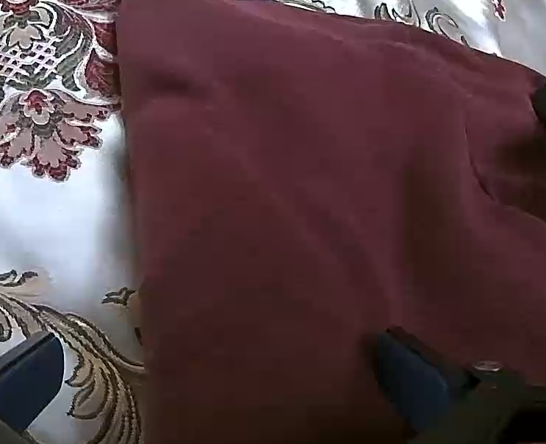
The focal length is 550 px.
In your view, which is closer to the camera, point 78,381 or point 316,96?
point 78,381

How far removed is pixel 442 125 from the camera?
237 millimetres

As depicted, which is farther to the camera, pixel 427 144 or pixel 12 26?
pixel 12 26

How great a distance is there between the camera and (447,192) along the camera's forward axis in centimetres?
21.6

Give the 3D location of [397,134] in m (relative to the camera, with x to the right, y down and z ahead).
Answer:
(0.055, -0.037, 0.233)

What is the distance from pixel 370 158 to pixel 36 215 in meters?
0.148

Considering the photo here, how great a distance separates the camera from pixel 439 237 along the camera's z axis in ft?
0.677

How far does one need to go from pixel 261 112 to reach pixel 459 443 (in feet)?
0.591

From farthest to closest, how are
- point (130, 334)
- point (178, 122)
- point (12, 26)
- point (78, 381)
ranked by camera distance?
point (12, 26) > point (178, 122) > point (130, 334) > point (78, 381)

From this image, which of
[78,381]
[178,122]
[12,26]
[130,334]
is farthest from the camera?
[12,26]

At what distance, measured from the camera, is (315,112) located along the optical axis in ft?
0.773

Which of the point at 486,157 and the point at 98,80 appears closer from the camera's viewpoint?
the point at 486,157

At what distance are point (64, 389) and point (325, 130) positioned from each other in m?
0.146

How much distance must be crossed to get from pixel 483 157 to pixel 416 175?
0.041m

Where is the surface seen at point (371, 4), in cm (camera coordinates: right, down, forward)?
(6.8, -14.5, 34.6)

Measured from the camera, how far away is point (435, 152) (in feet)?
0.750

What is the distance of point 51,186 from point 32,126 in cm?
3.8

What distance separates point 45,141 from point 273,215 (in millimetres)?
132

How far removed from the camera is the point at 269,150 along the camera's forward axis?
21.8 cm

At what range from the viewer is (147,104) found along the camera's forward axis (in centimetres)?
24.3

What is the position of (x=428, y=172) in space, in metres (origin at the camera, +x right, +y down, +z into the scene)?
(0.065, -0.020, 0.222)

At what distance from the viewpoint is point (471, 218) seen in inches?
8.28

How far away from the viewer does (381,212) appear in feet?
0.689
